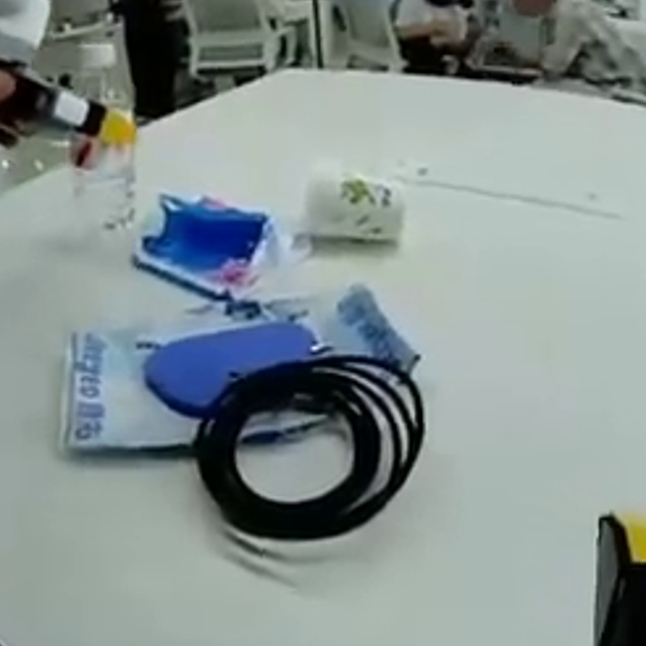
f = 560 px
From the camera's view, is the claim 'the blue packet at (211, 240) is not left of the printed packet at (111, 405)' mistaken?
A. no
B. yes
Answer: A
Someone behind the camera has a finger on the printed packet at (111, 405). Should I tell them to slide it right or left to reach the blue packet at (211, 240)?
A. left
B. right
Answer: B
